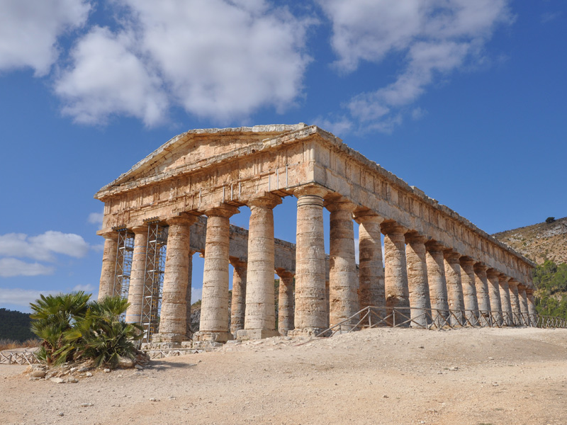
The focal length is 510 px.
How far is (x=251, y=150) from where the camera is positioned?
67.7ft

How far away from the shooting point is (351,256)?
19786 millimetres

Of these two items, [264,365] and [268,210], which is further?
[268,210]

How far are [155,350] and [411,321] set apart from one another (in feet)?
36.8

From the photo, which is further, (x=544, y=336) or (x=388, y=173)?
(x=388, y=173)

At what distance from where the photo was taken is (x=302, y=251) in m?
18.5

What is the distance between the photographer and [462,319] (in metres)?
27.5

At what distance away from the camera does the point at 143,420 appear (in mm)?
8062

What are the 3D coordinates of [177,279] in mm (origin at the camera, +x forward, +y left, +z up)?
(22356, 4683, -2959)

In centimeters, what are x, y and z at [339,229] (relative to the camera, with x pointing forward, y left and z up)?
(1998, -218, -65)

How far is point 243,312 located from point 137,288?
25.4 ft

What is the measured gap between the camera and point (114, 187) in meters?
26.5

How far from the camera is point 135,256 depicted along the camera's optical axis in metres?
24.6

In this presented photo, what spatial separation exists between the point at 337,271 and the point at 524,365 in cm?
754

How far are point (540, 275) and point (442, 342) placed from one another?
57.6 meters

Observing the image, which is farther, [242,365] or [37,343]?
[37,343]

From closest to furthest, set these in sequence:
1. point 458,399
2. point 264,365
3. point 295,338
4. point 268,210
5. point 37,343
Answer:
point 458,399
point 264,365
point 295,338
point 268,210
point 37,343

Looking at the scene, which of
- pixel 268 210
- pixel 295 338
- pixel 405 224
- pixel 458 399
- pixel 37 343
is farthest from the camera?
pixel 37 343

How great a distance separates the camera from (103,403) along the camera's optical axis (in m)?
9.37

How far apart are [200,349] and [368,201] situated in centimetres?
911

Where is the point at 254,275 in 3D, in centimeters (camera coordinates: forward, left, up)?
(1934, 112, -242)

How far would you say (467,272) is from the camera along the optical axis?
103 ft

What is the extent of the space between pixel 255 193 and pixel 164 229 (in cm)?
801
